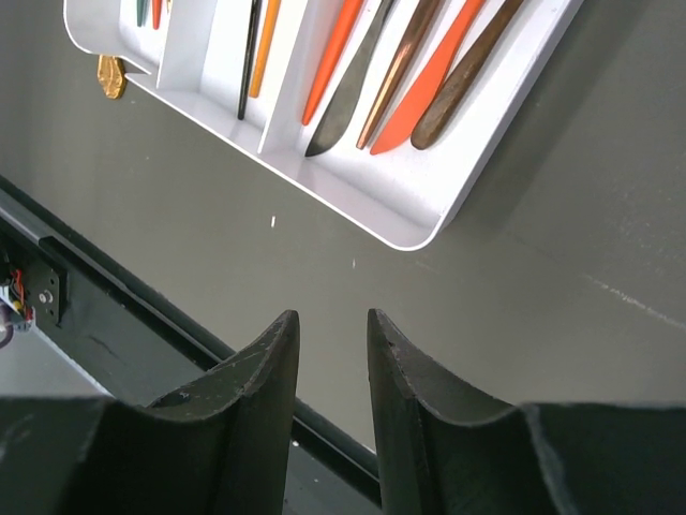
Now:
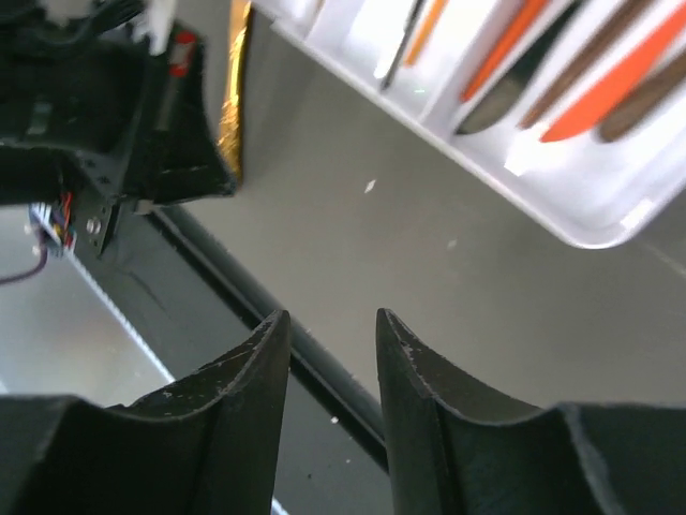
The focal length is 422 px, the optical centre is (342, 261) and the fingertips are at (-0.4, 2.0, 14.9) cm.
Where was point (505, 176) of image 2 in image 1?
[347, 194]
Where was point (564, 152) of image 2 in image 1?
[394, 161]
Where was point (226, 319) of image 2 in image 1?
[183, 364]
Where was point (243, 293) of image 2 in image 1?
[193, 336]
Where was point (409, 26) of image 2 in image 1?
[250, 58]
